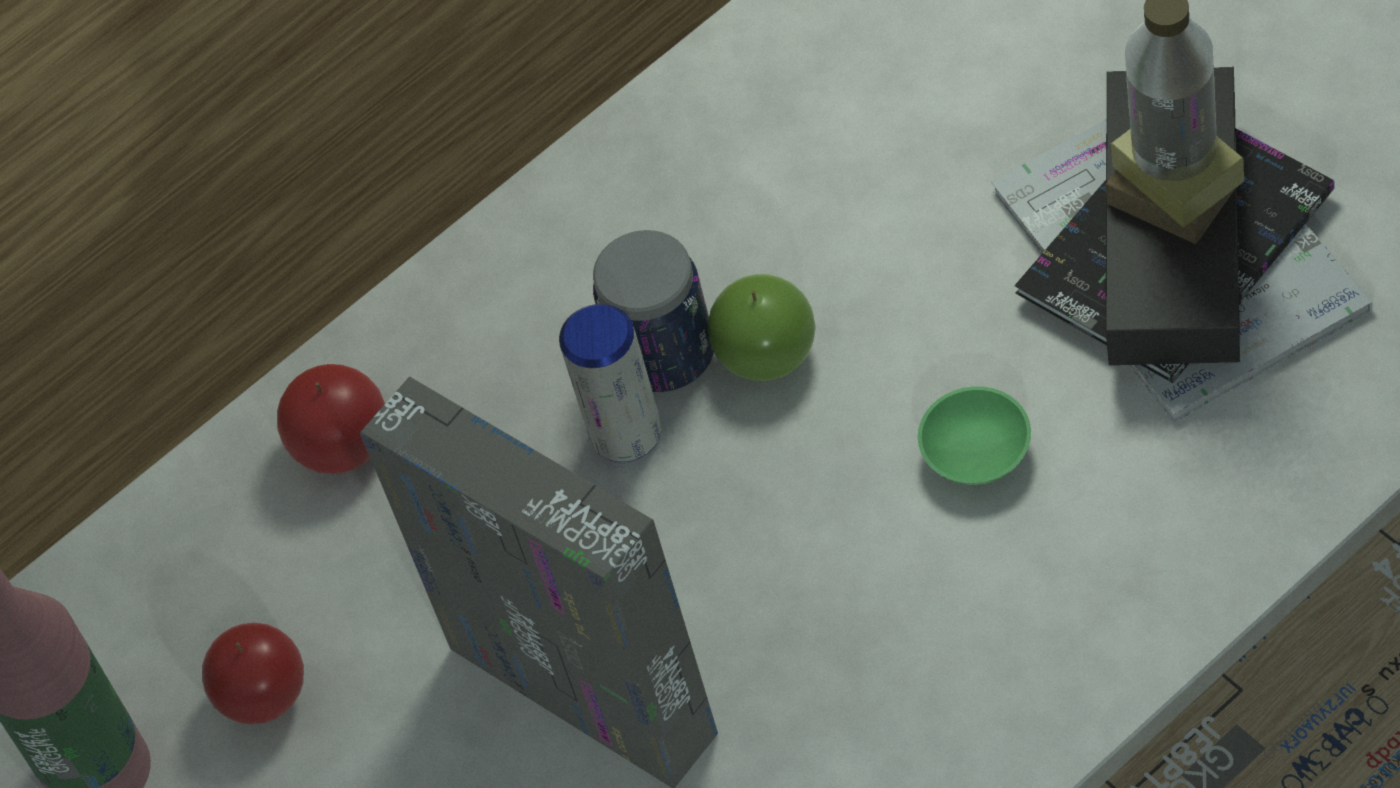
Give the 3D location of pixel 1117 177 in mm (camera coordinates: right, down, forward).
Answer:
(296, -154, 2585)

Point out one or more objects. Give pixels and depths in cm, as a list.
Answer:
- bottle (1171, 92): 245.6 cm
- bowl (974, 435): 259.3 cm

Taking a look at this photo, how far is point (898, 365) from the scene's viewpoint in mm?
2639

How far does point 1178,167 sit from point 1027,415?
0.205m

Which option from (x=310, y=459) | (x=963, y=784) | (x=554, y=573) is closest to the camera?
(x=554, y=573)

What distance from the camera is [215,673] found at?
251.2 centimetres

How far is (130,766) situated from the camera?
2.513 meters

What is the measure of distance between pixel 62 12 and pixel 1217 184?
91.2 cm

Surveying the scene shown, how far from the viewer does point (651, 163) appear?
2769 mm

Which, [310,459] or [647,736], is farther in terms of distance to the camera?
[310,459]

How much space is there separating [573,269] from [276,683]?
1.357 feet

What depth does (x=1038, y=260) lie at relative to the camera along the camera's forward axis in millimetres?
2643

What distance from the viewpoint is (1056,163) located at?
2700mm

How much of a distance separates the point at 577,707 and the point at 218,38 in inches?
30.29

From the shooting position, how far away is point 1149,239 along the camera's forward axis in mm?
2584

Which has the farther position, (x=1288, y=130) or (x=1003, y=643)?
(x=1288, y=130)

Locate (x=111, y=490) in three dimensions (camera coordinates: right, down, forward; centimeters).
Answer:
(-52.3, 8.6, 323.8)

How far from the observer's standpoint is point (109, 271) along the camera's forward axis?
10.015 feet
